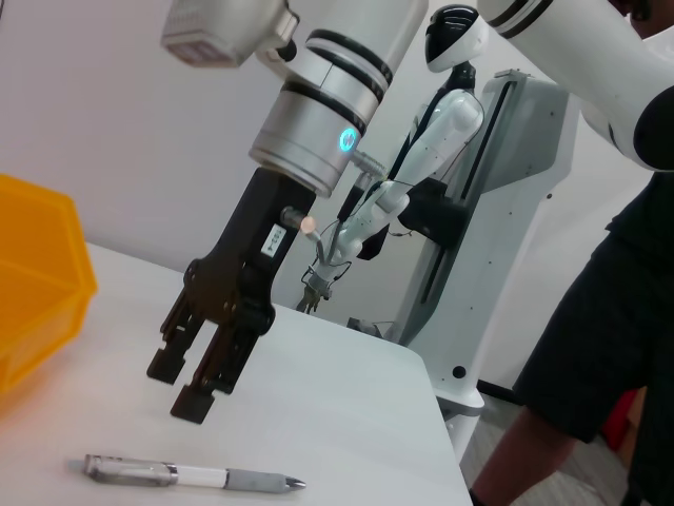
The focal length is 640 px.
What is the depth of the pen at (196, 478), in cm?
40.1
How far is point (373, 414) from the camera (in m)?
0.574
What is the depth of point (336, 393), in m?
0.589
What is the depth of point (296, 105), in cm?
39.8
